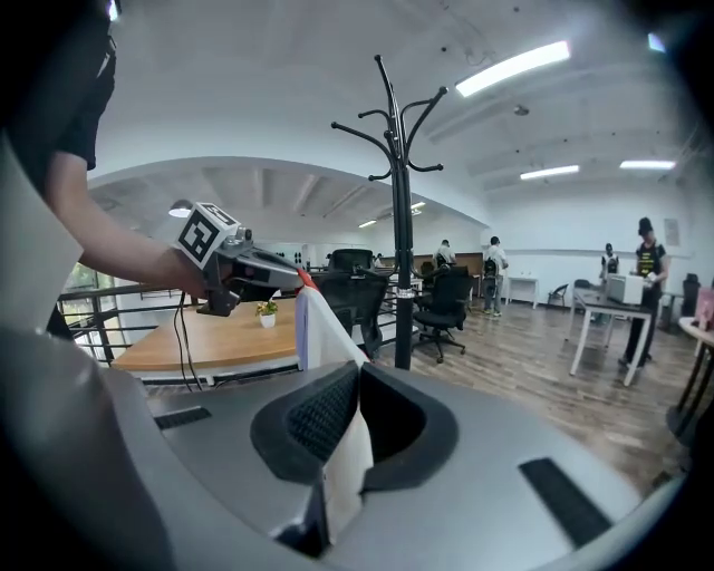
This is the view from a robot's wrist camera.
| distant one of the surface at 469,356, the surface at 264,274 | the surface at 469,356 |
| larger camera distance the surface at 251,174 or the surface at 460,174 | the surface at 251,174 |
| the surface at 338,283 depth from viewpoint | 108 centimetres |
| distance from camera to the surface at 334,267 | 114 centimetres |
